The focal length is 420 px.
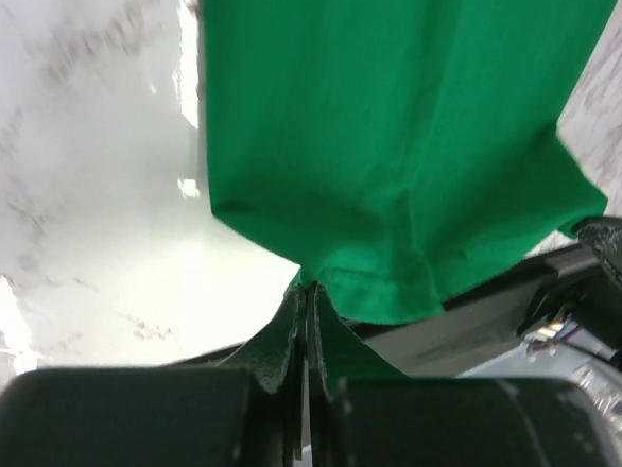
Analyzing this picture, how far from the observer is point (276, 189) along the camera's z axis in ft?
0.595

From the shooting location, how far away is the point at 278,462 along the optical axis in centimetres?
6.0

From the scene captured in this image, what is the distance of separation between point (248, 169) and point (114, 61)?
62 mm

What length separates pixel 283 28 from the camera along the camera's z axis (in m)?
0.143

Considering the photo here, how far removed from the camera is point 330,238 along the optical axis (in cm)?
19.7

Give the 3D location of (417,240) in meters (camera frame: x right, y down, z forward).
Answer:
(0.060, 0.004, 0.233)

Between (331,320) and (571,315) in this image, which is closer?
(331,320)

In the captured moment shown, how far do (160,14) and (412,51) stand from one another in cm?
10.4

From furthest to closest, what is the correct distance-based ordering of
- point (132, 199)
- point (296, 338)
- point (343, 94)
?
1. point (343, 94)
2. point (132, 199)
3. point (296, 338)

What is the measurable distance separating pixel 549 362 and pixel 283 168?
58.2 centimetres

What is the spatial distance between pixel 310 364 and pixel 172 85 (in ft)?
0.336

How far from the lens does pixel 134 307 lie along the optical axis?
17.8 cm

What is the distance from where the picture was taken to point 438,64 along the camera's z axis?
0.186 metres

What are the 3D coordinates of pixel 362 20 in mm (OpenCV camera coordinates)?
(19, -80, 157)

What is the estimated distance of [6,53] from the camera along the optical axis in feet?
0.361

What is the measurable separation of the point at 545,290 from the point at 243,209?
35.6 centimetres

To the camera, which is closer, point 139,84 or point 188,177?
point 139,84

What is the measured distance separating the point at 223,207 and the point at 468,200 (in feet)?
0.488

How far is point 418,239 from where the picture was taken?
0.770 ft

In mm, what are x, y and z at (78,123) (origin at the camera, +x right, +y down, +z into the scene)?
(-72, -34, 128)

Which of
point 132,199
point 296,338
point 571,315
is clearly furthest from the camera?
point 571,315

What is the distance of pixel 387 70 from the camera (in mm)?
176
